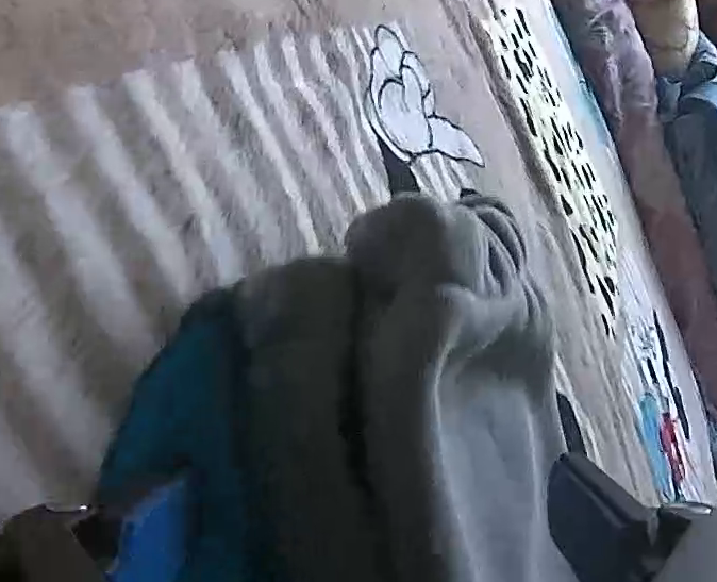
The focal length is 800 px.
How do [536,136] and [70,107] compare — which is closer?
[70,107]

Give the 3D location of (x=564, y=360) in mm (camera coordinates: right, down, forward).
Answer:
(114, 38, 432)

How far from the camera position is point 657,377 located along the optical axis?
0.779 metres

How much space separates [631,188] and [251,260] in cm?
100.6

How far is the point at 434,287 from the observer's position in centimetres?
17.0

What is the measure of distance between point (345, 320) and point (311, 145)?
10.0 centimetres

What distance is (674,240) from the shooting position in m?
1.124

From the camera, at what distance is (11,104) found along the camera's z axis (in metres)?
0.143

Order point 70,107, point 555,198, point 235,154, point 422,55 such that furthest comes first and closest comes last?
point 555,198 → point 422,55 → point 235,154 → point 70,107

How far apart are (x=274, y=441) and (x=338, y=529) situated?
0.074ft

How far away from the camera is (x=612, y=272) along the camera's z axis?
2.269ft

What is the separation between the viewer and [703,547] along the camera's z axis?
0.291 feet

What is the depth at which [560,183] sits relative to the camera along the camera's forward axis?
61.2 centimetres

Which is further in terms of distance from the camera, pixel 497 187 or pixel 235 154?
pixel 497 187

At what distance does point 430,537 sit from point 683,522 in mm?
60

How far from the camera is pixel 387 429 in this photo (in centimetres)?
15.8

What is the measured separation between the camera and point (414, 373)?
6.33 inches

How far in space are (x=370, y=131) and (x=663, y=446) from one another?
48.6cm

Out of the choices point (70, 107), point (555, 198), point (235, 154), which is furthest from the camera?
point (555, 198)

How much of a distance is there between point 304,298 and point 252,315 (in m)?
0.012

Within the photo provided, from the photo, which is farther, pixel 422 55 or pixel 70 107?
pixel 422 55

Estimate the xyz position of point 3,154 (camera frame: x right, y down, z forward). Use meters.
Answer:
(-0.066, -0.025, 0.137)

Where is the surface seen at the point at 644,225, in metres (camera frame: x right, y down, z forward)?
(0.419, -0.097, 1.117)
